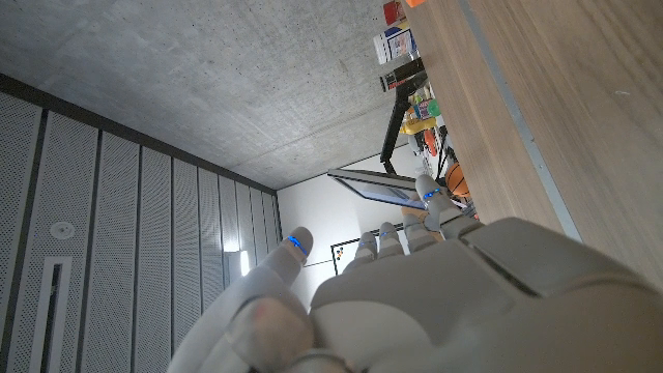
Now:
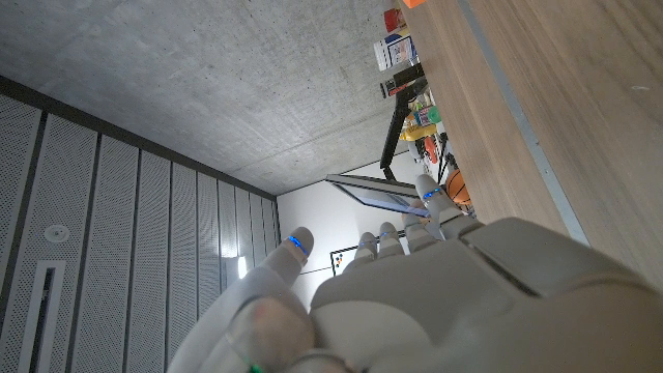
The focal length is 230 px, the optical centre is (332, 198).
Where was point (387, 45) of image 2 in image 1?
[387, 38]
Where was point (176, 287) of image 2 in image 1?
[180, 281]
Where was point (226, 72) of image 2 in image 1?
[225, 67]
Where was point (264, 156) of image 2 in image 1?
[264, 151]
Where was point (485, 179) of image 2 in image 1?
[483, 173]
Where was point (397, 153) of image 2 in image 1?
[397, 147]
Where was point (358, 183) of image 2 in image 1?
[358, 177]
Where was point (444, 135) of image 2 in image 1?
[444, 128]
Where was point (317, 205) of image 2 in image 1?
[318, 199]
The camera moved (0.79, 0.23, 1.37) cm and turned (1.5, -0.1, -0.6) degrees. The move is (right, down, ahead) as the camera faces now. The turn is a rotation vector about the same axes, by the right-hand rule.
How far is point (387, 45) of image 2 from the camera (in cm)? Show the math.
Match in image 1: (387, 38)
Lens distortion: small, but non-square pixels can throw off triangulation
Depth by eye: about 94.2 cm
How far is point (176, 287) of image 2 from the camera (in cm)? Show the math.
Match in image 1: (180, 281)
Lens distortion: small, but non-square pixels can throw off triangulation
Depth by eye: about 137.8 cm
